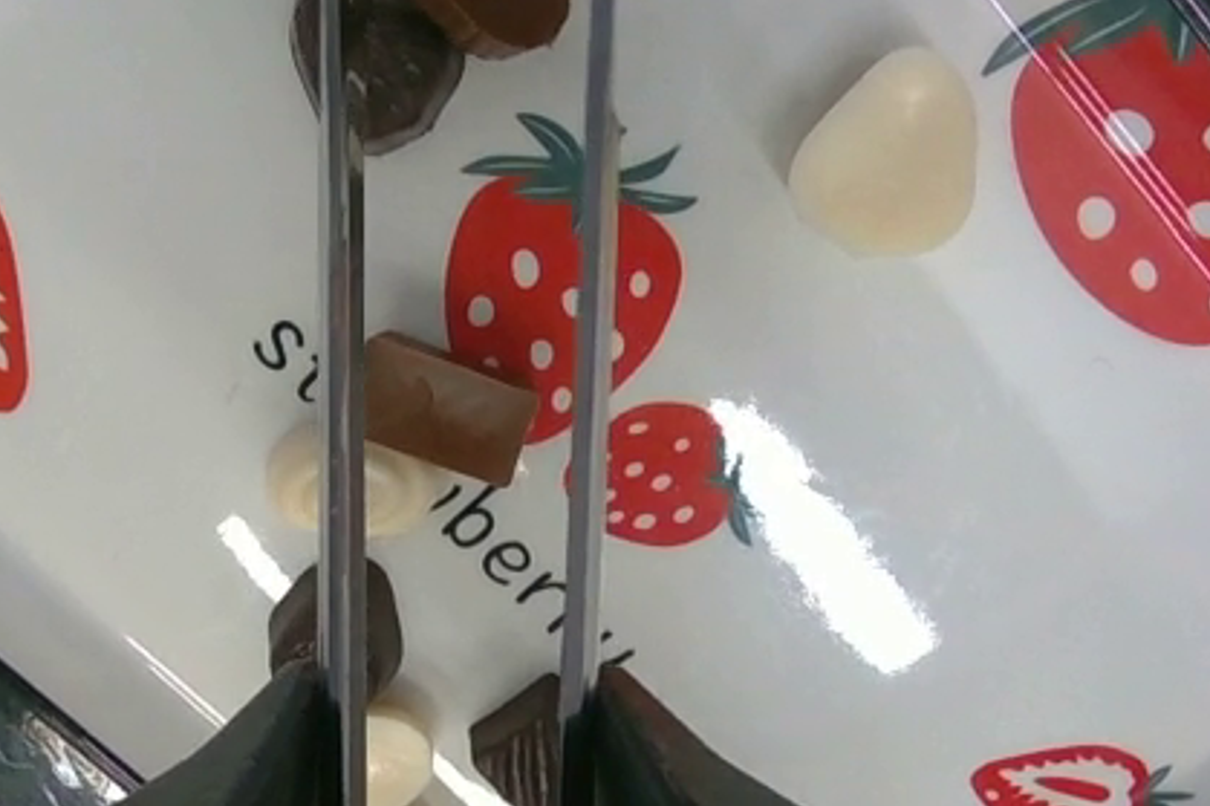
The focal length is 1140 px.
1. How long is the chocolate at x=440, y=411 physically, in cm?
Roughly 3.2 centimeters at its longest.
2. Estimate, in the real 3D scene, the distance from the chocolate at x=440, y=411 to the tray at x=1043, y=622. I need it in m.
0.137 meters
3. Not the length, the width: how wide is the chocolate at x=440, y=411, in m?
I'd say 0.020 meters.
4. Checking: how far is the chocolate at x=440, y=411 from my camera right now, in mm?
It's about 223 millimeters away.
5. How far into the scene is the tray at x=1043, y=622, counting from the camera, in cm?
24.2 centimeters from the camera.
